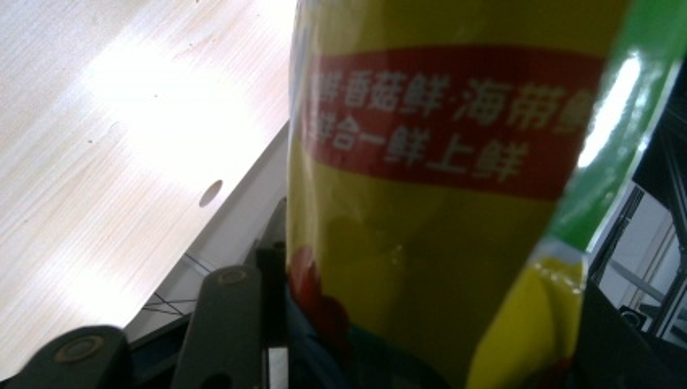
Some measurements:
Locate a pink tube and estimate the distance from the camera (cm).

no pink tube in view

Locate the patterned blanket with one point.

can't see any patterned blanket

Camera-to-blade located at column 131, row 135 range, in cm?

not in view

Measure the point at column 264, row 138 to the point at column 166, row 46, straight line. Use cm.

33

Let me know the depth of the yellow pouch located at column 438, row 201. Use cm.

5

